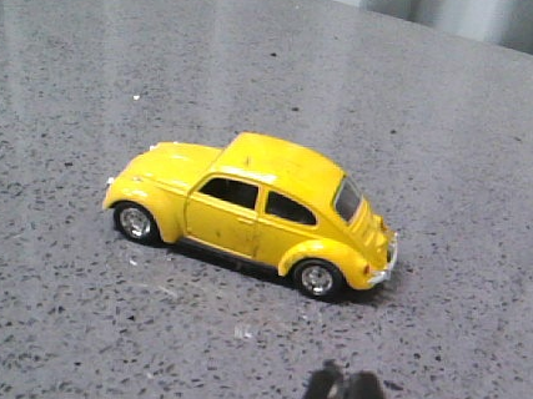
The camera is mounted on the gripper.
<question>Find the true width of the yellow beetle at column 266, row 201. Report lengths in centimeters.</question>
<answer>Side to side, the width of the yellow beetle at column 266, row 201 is about 4.6 cm.</answer>
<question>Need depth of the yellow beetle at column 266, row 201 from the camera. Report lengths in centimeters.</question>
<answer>The yellow beetle at column 266, row 201 is at a depth of 20.7 cm.</answer>
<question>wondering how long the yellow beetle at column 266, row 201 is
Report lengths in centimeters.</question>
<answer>The true length of the yellow beetle at column 266, row 201, not its pixel size, is 10.3 cm.</answer>
